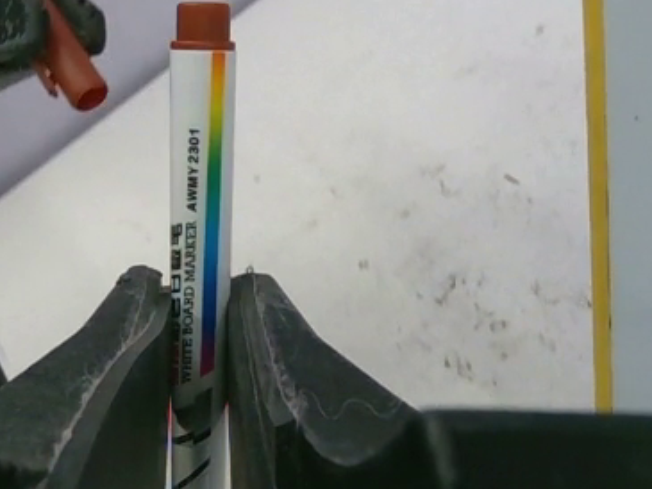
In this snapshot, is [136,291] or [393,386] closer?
[136,291]

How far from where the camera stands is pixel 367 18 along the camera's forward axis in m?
0.71

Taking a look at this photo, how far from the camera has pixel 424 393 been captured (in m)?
0.44

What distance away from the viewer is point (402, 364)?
457 mm

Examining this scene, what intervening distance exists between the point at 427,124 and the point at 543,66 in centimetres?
9.2

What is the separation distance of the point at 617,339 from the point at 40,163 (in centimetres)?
61.3

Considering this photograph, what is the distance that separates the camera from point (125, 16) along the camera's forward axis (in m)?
0.74

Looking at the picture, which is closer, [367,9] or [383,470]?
[383,470]

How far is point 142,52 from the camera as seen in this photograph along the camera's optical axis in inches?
30.39

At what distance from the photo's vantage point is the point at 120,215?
0.64 meters

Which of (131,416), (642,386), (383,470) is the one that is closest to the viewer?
(383,470)

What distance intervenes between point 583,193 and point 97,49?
0.36m

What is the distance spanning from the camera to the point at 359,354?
0.47m

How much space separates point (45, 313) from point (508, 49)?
1.353ft

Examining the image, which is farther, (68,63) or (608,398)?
(608,398)

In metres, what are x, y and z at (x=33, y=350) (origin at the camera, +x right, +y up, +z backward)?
(-0.222, -0.081, -0.570)

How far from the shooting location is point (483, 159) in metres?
0.54

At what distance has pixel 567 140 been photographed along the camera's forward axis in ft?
1.73

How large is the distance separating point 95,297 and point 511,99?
341mm

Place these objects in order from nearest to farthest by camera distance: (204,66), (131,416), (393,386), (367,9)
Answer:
(131,416) → (204,66) → (393,386) → (367,9)

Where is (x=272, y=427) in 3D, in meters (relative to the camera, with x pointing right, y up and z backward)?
(-0.005, -0.018, -0.076)

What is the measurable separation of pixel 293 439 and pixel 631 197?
0.790 ft

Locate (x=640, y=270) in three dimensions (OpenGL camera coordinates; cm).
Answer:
(11.0, -0.8, -29.3)
